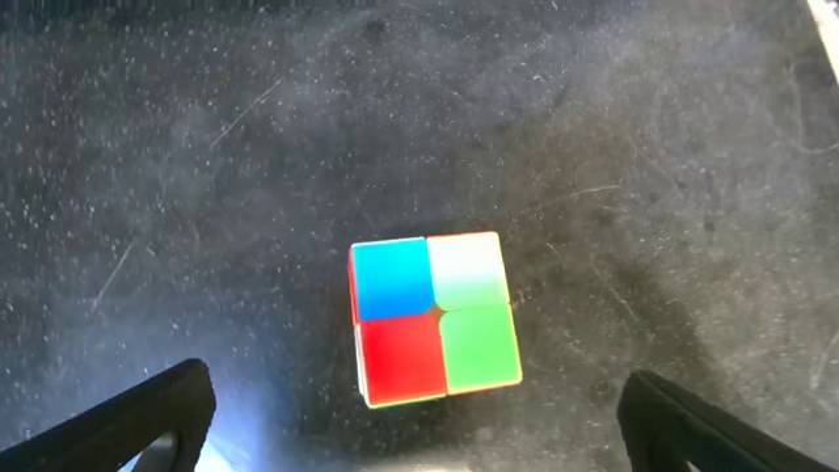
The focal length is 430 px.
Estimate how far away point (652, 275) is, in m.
0.201
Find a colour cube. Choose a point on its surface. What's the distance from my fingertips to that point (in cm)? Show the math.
Where the fingertips would meet: pixel (418, 372), depth ≈ 9.9 cm
Colour cube: pixel (433, 314), depth ≈ 13.3 cm
Ahead = object depth - fingertip depth = 13.3 - 9.9 = 3.4 cm
Right of the fingertips ≈ 0.5 cm
Down from the fingertips ≈ -0.8 cm
Straight-line distance = sqrt(ahead^2 + right^2 + down^2) = sqrt(3.4^2 + 0.5^2 + (-0.8)^2) = 3.5 cm
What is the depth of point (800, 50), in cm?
24.9
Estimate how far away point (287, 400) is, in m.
0.167
